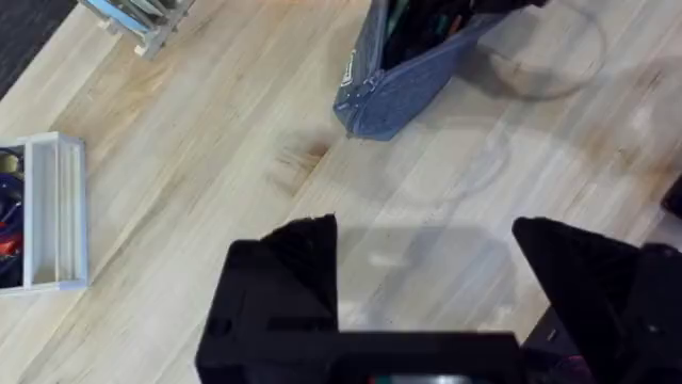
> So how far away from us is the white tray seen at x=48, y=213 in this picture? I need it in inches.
The depth is 18.0 inches.
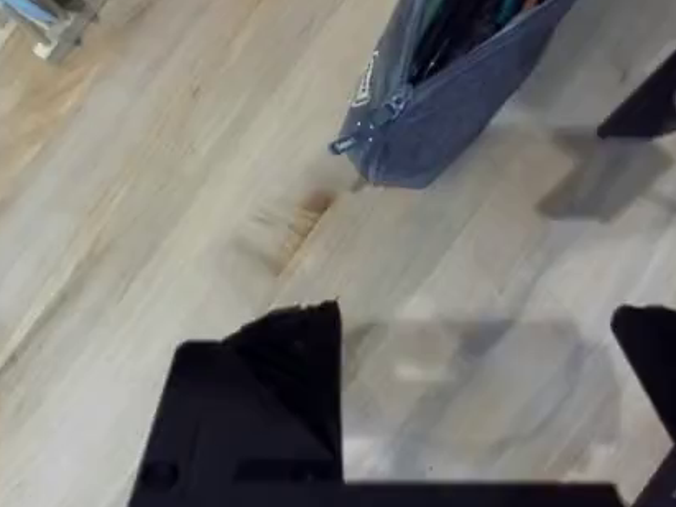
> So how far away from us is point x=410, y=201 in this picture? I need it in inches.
The depth is 17.6 inches.
